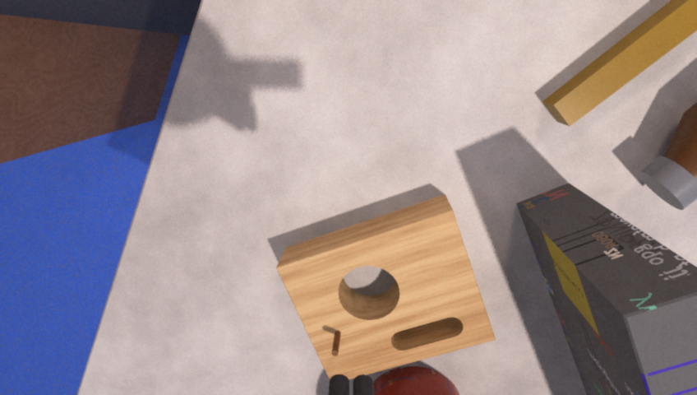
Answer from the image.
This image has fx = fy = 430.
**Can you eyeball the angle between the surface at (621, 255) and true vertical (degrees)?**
0°

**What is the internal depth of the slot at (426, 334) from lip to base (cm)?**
2.1 cm

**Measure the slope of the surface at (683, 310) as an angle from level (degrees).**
0°

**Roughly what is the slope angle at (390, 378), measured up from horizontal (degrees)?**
84°

